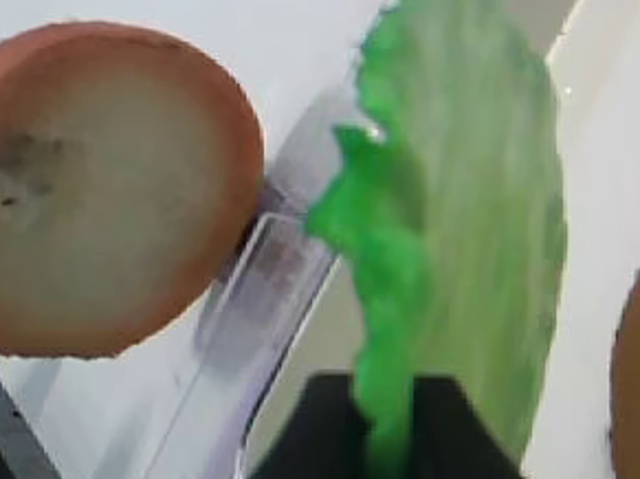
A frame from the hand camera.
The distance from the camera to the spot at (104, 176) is 10.7 inches.
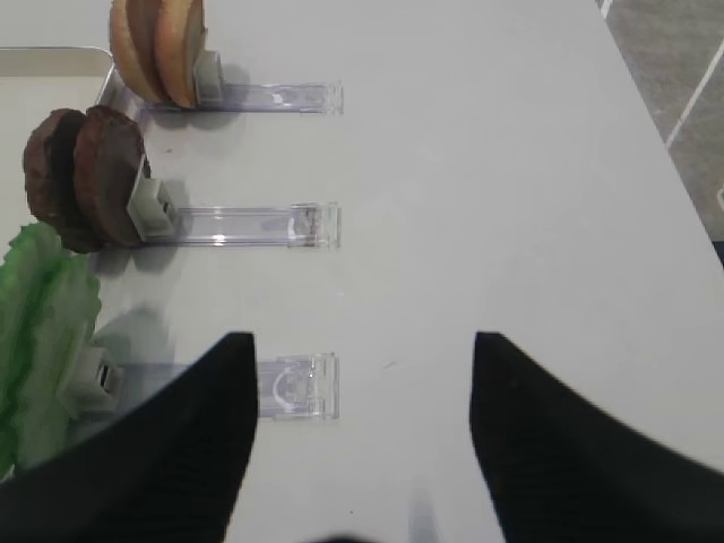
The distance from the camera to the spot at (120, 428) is 3.2 inches.
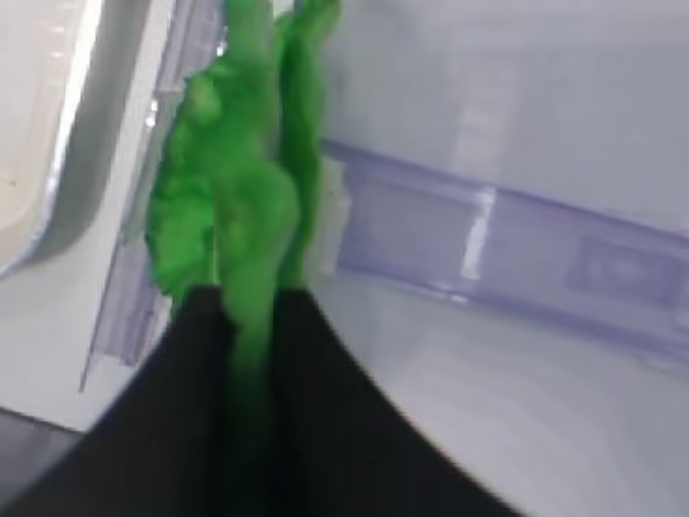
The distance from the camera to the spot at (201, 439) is 3.3 inches.
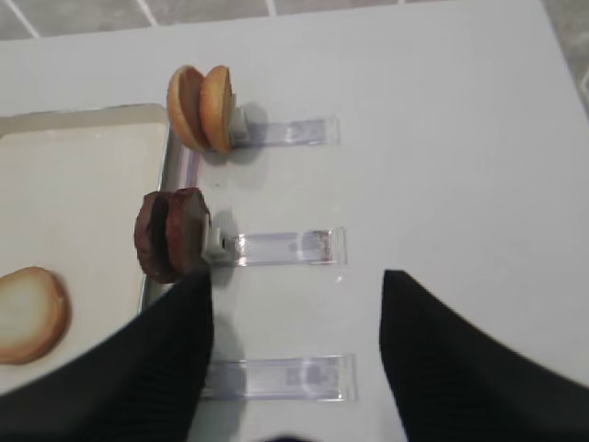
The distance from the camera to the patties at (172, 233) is 15.5 inches.
